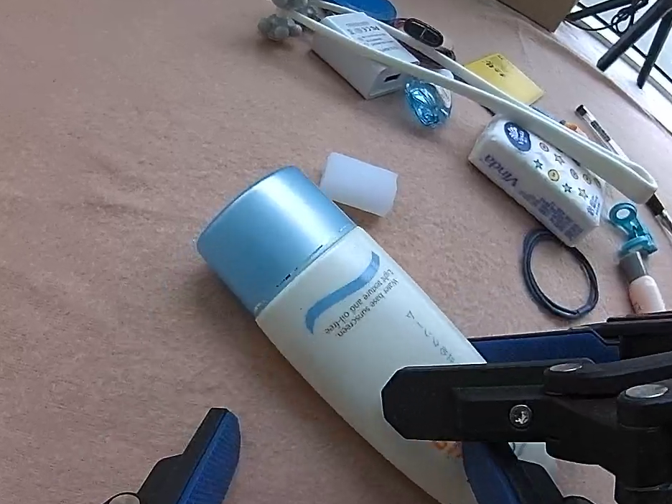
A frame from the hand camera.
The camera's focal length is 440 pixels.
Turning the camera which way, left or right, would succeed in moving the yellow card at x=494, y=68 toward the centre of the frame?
right
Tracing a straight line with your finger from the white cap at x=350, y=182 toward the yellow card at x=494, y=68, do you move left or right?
right
